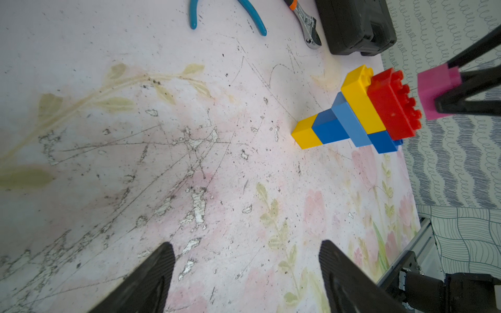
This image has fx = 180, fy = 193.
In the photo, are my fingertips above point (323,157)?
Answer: No.
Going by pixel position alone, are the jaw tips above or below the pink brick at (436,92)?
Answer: Below.
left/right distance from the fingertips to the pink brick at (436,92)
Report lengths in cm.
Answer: Right by 16 centimeters.
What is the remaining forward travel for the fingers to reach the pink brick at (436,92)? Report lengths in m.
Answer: 0.09 meters.
